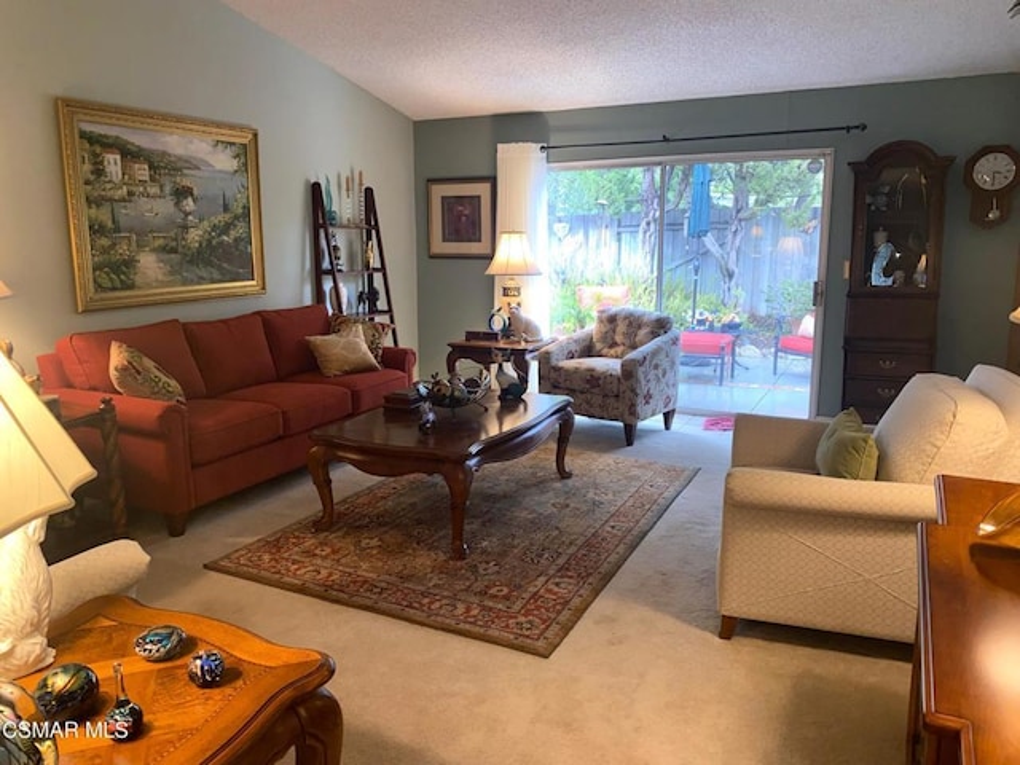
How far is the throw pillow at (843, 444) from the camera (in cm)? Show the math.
Opposite edges: (850, 407), (849, 479)
Physical span ≈ 23.9 cm
Apparent span = sqrt((850 - 849)^2 + (479 - 407)^2) = 72 px
Focal length ≈ 800 px
Distance from the camera = focal length * physical span / apparent span = 800 * 23.9 / 72 = 265.6 cm
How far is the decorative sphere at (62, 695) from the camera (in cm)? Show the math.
Opposite edges: (33, 691), (99, 691)
Physical span ≈ 11.3 cm
Apparent span = 99 - 33 = 66 px
Distance from the camera = focal length * physical span / apparent span = 800 * 11.3 / 66 = 137.0 cm
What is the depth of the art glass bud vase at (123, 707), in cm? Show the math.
Opposite edges: (121, 663), (121, 742)
Physical span ≈ 13.2 cm
Apparent span = 742 - 663 = 79 px
Distance from the camera = focal length * physical span / apparent span = 800 * 13.2 / 79 = 133.7 cm
